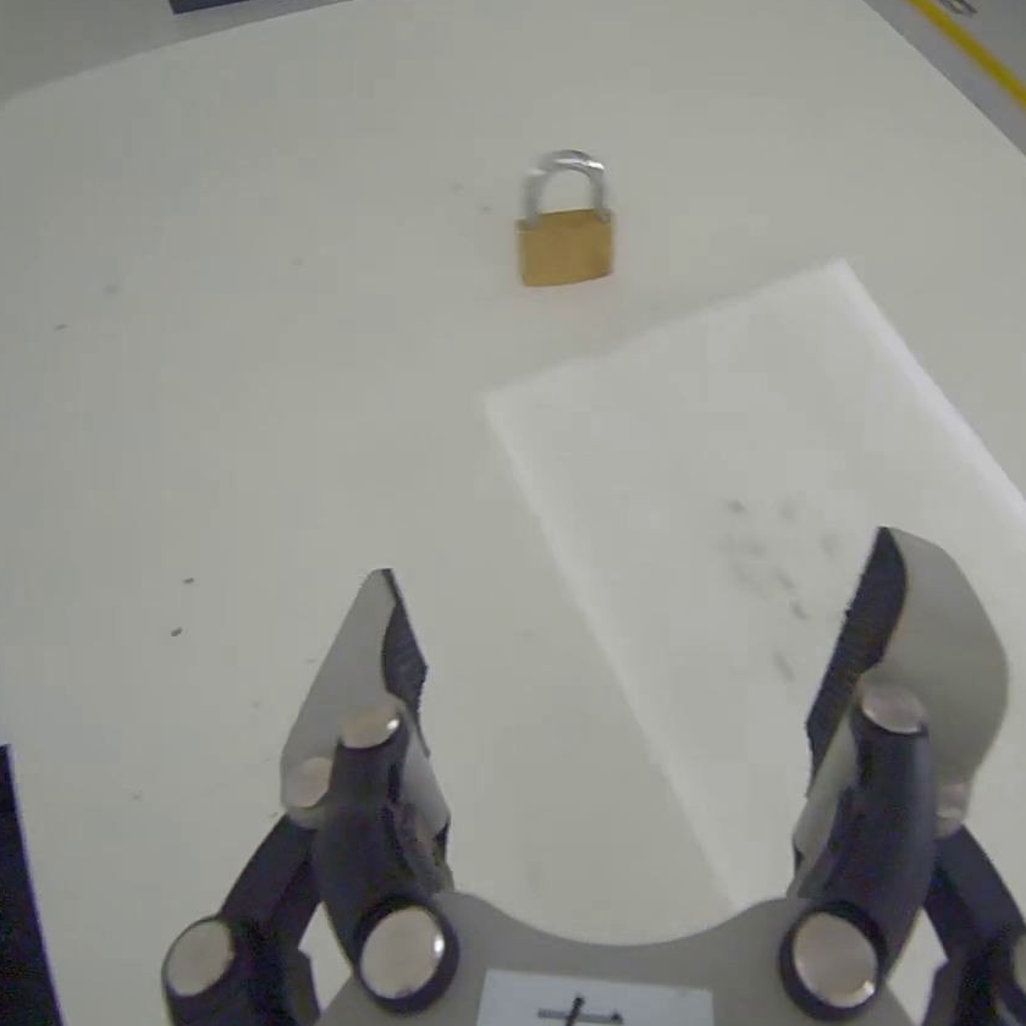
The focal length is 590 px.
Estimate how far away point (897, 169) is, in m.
0.33
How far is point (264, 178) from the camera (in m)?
0.31
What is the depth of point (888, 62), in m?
0.37
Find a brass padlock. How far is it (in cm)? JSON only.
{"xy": [561, 244], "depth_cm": 26.7}
